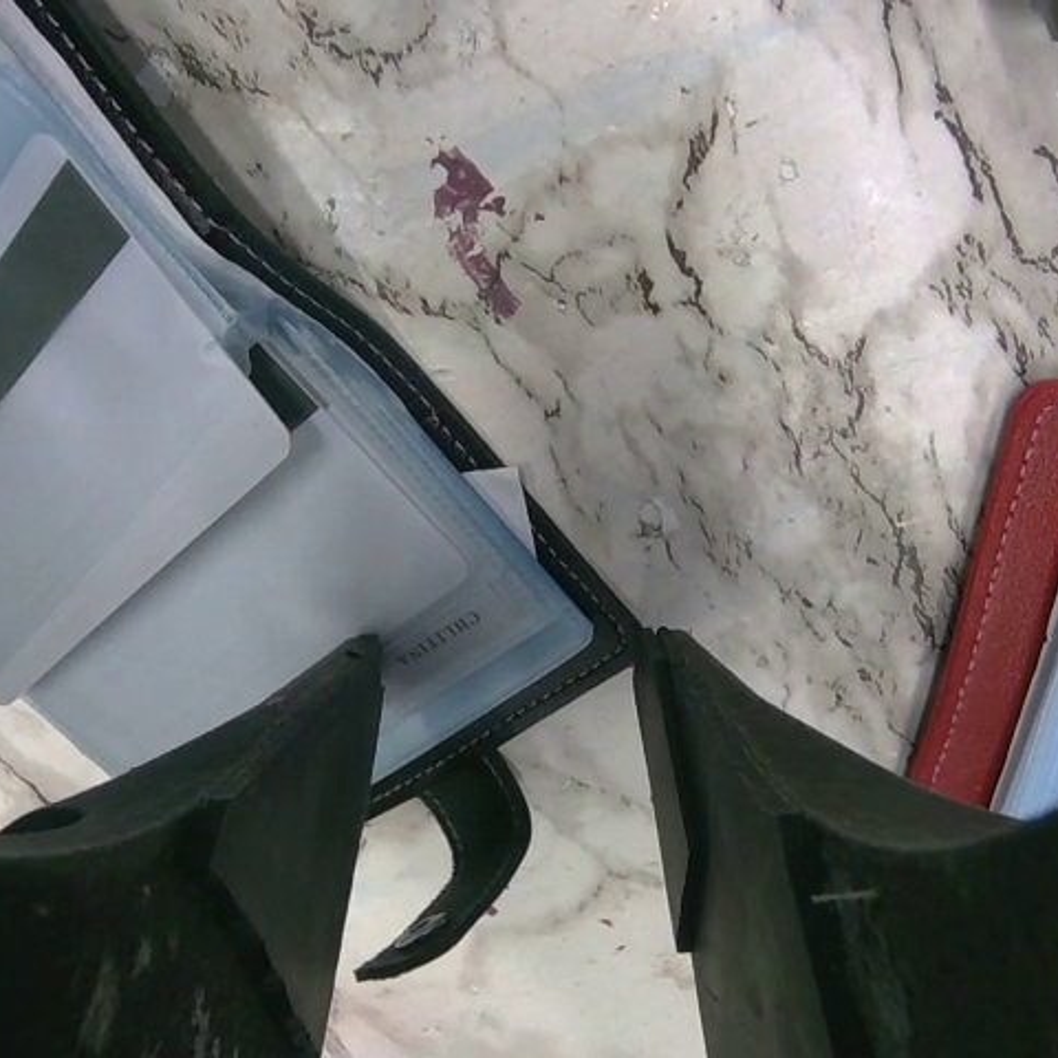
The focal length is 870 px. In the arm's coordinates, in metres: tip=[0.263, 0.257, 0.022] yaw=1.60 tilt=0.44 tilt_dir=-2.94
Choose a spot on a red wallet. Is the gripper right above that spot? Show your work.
Red wallet: pixel (1056, 419)
Spot straight below the gripper: (518, 644)
Offset right in the image ≈ 0.083 m
Offset up in the image ≈ 0.040 m
Image right, in the arm's axes = (cos(yaw), sin(yaw)) = (cos(1.60), sin(1.60)) = (-0.029, 1.000)
Image up, in the arm's axes = (-sin(yaw), cos(yaw)) = (-1.000, -0.029)
Move = offset right × image right + offset up × image up = 0.083 × (-0.029, 1.000) + 0.040 × (-1.000, -0.029) = (-0.042, 0.082) m
Target = tip + move = (0.263, 0.257) + (-0.042, 0.082) = (0.221, 0.339) m
Length of the move = √((-0.042)² + 0.082²) = 0.092 m
Lined up (within 0.02 m)? 0.092 ≥ 0.02, so no
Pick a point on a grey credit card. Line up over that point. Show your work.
Grey credit card: pixel (71, 430)
Spot straight below the gripper: (518, 644)
Offset right in the image ≈ -0.066 m
Offset up in the image ≈ 0.041 m
Image right, in the arm's axes = (cos(yaw), sin(yaw)) = (cos(1.60), sin(1.60)) = (-0.029, 1.000)
Image up, in the arm's axes = (-sin(yaw), cos(yaw)) = (-1.000, -0.029)
Move = offset right × image right + offset up × image up = -0.066 × (-0.029, 1.000) + 0.041 × (-1.000, -0.029) = (-0.039, -0.067) m
Target = tip + move = (0.263, 0.257) + (-0.039, -0.067) = (0.224, 0.190) m
Length of the move = √((-0.039)² + (-0.067)²) = 0.078 m
Already lined up (within 0.02 m)? 0.078 ≥ 0.02, so no
